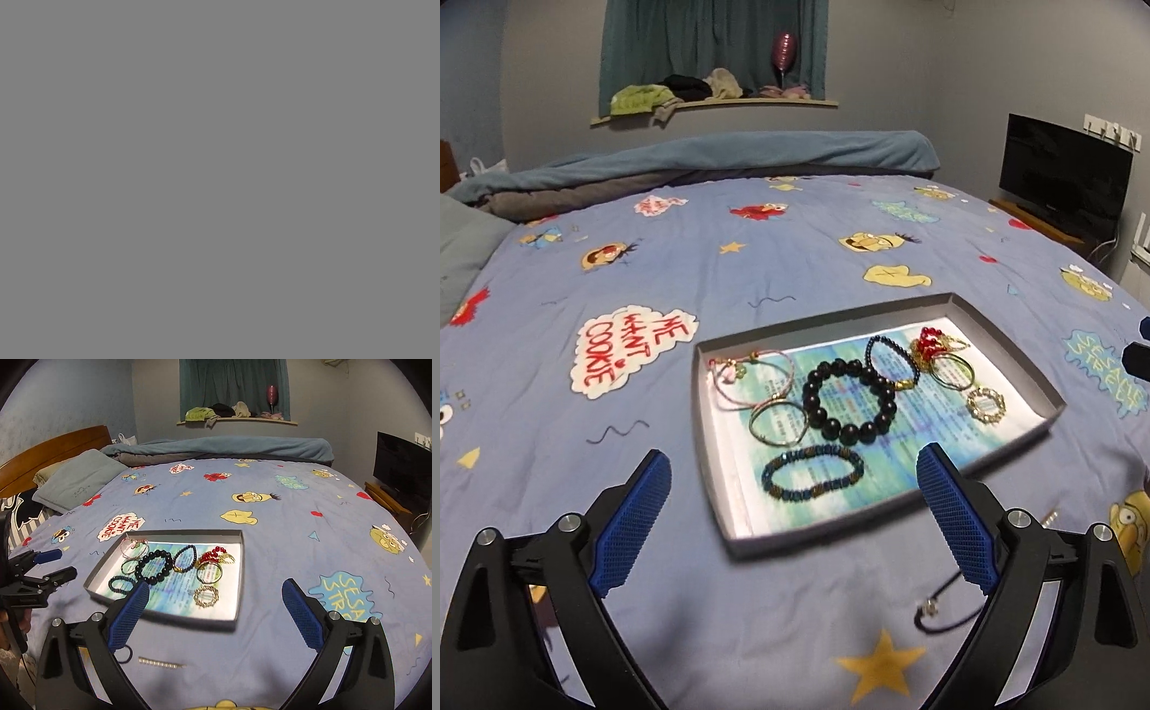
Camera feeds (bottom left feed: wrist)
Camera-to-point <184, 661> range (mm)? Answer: 166
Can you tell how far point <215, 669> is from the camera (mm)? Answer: 154
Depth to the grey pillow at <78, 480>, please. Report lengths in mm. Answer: 730
